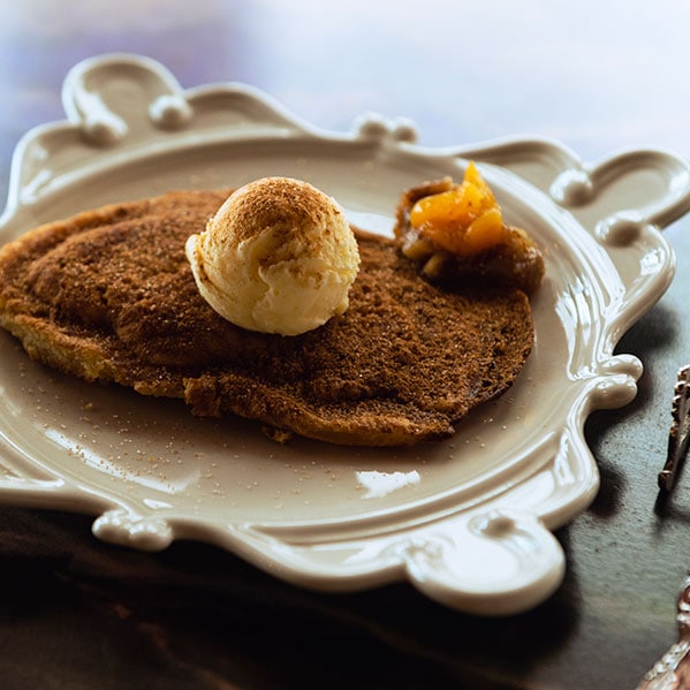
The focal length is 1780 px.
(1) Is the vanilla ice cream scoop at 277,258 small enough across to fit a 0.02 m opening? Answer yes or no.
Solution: No
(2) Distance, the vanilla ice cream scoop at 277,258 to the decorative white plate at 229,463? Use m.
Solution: 0.066
